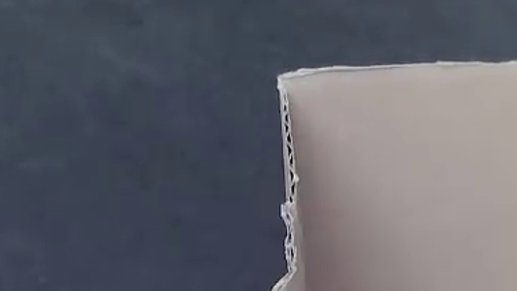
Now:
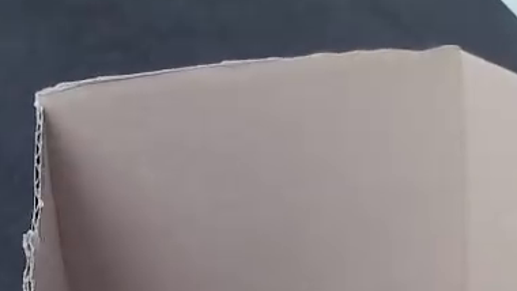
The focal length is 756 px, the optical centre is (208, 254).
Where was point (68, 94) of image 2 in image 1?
[309, 80]
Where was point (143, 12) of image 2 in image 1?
[299, 6]
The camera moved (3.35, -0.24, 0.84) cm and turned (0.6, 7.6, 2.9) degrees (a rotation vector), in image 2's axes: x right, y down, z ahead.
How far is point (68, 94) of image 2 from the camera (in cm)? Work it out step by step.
In image 1: (309, 80)
Lens distortion: too large to triangulate
Depth ≈ 17.5 cm
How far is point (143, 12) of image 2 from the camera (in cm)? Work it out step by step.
In image 1: (299, 6)
Lens distortion: too large to triangulate
Depth ≈ 50.1 cm
